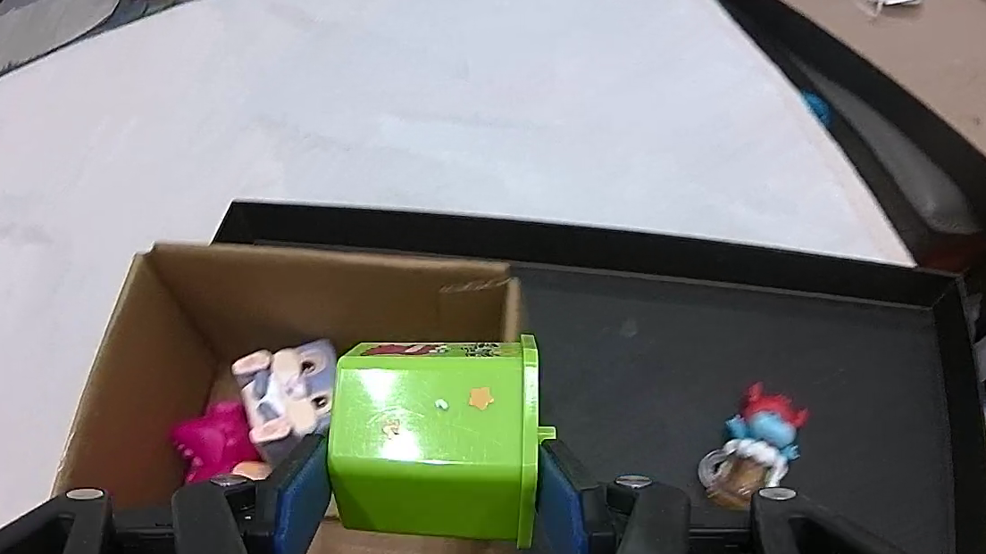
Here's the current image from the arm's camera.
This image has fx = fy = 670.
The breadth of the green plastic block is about 4 centimeters.
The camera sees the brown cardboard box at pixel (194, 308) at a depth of 28 centimeters.
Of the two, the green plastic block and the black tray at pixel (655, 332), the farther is the black tray.
